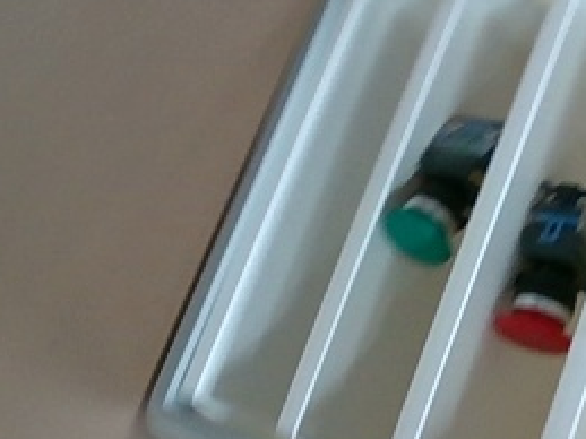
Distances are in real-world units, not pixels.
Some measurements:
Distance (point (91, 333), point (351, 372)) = 5 in
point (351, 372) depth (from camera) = 17 in
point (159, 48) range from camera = 17 in
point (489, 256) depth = 15 in
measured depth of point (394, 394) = 17 in
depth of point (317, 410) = 16 in
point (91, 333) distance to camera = 17 in
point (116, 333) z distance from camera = 18 in
